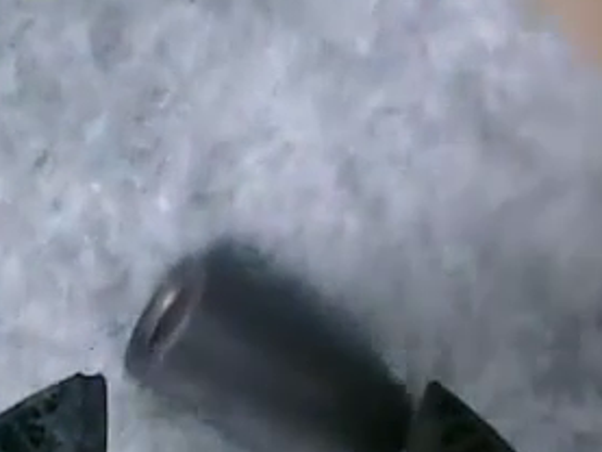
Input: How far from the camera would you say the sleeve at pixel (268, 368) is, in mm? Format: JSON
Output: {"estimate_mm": 117}
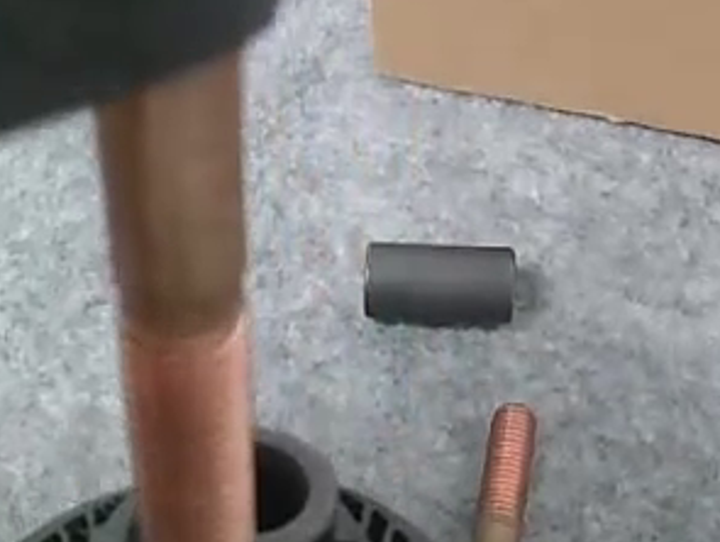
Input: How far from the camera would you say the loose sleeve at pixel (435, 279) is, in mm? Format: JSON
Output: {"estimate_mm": 254}
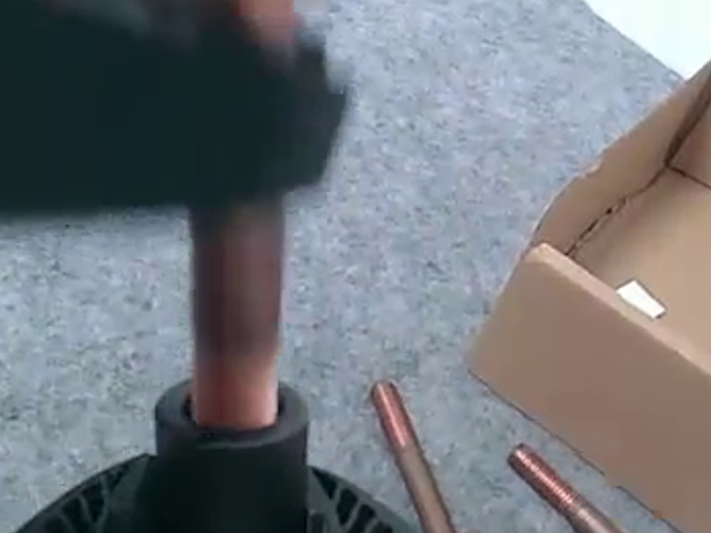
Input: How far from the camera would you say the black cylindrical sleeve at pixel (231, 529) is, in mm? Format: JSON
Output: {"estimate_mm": 116}
